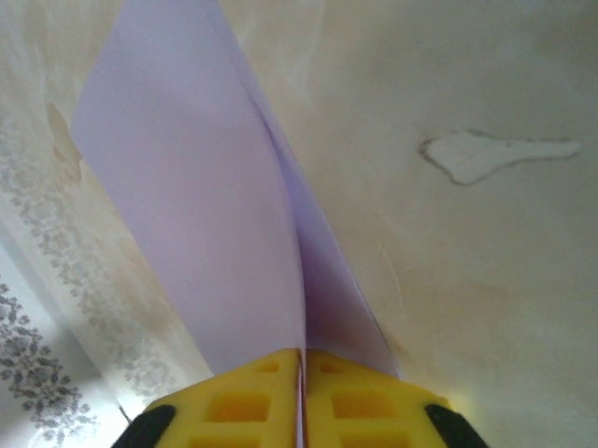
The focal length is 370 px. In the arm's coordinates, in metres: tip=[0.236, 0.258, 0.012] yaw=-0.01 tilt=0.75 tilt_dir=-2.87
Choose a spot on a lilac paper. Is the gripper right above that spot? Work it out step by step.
Lilac paper: at (177, 131)
Where the gripper would land: (310, 357)
Offset right in the picture ~ -0.042 m
Offset up in the picture ~ 0.051 m
Picture right, in the arm's axes = (cos(yaw), sin(yaw)) = (cos(-0.01), sin(-0.01)) = (1.000, -0.010)
Picture up, in the arm's axes = (-sin(yaw), cos(yaw)) = (0.010, 1.000)
Move = offset right * picture right + offset up * picture up = -0.042 * (1.000, -0.010) + 0.051 * (0.010, 1.000) = (-0.041, 0.051) m
Target = tip + move = (0.236, 0.258) + (-0.041, 0.051) = (0.195, 0.309) m
Length of the move = sqrt((-0.041)**2 + 0.051**2) = 0.065 m
Lined up (within 0.02 m)? 0.065 >= 0.02, so no
